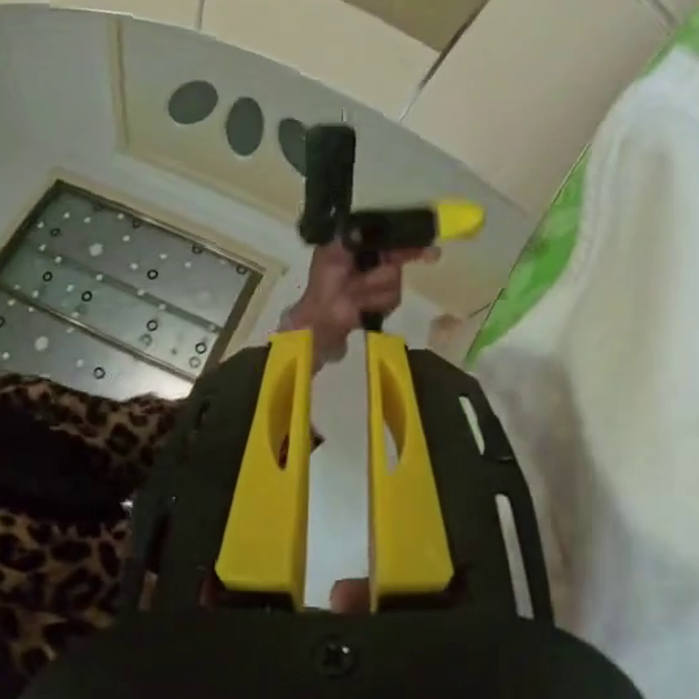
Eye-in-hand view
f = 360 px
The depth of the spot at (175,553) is 0.2 ft.
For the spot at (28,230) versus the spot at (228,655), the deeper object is the spot at (28,230).
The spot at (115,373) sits 5.2 ft from the camera.
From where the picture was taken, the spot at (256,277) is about 6.3 ft away.
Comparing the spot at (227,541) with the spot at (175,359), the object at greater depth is the spot at (175,359).
